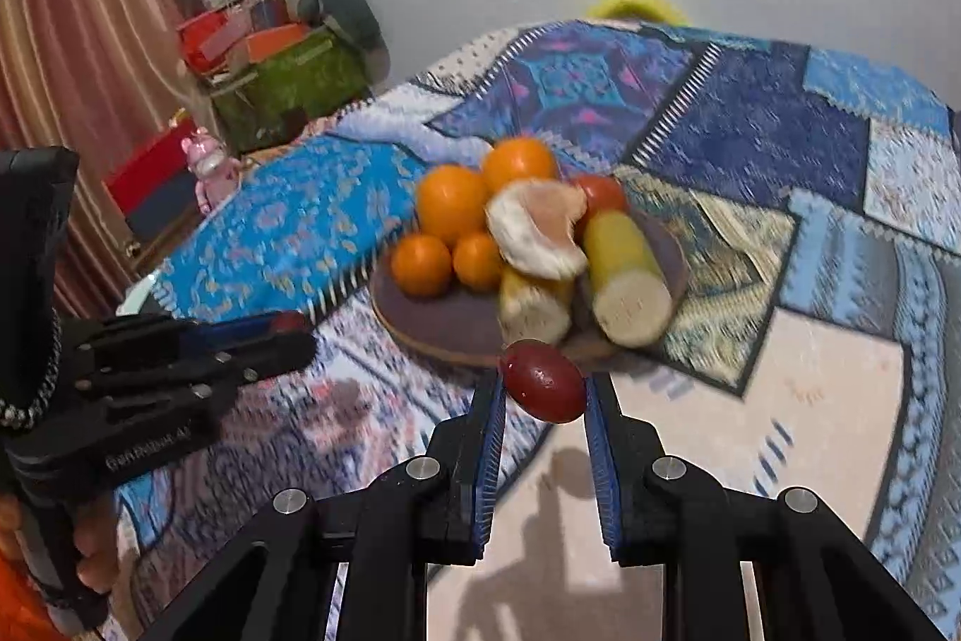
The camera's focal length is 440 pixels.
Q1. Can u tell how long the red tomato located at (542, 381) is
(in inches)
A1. 1.1 inches

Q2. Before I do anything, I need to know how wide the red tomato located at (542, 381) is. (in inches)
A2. 0.7 inches

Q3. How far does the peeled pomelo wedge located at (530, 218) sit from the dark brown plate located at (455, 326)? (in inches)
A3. 2.9 inches

